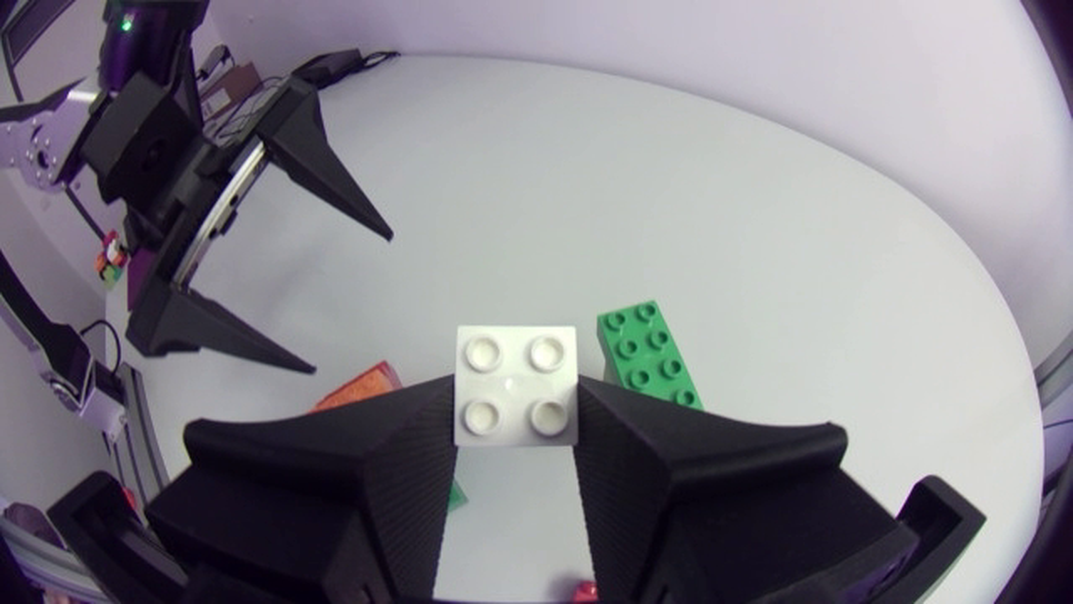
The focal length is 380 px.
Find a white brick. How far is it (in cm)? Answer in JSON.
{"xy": [515, 363], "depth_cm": 9.7}
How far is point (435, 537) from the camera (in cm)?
7.2
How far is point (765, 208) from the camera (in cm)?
34.9
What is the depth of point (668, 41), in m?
0.487
